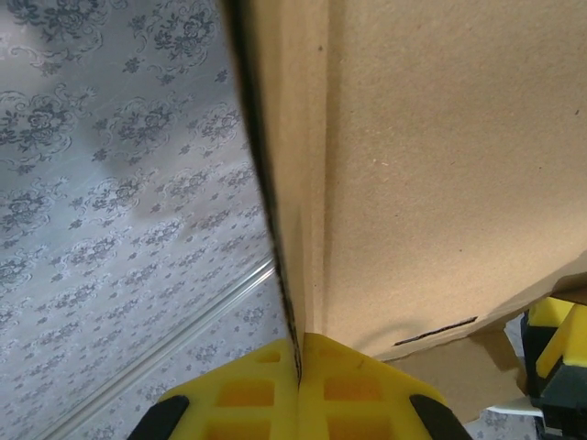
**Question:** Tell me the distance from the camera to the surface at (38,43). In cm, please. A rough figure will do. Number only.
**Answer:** 22

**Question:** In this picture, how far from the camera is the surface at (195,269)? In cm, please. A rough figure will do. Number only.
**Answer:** 61

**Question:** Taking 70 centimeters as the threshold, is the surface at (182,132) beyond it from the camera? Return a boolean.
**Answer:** False

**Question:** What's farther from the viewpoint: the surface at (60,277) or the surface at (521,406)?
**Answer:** surface at (60,277)

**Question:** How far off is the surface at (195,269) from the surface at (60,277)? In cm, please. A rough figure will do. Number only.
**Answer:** 24

